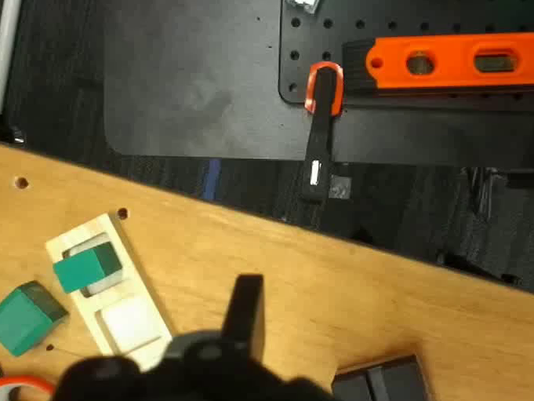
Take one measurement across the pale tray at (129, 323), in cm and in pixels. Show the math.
True size: about 5.6 cm
Edge pixels: (80, 314), (143, 282)
Size in the image = sqrt((143 - 80)^2 + (314 - 282)^2) = 71 px
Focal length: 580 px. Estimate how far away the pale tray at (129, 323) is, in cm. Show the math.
Distance from the camera = focal length * true size / size in the image = 580 * 5.6 / 71 = 45.7 cm
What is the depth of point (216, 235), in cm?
44.5
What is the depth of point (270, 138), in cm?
45.4
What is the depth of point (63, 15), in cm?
141.2
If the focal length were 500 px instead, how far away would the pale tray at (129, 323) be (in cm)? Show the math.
Distance from the camera = focal length * true size / size in the image = 500 * 5.6 / 71 = 39.4 cm
